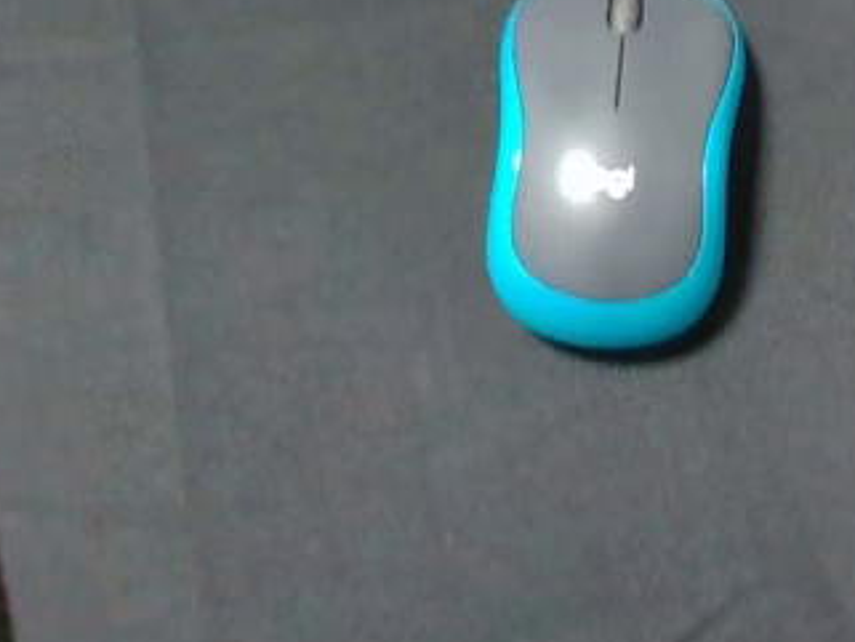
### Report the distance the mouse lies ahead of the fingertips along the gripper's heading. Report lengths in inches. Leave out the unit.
9.5

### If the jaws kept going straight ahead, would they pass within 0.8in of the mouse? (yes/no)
No.

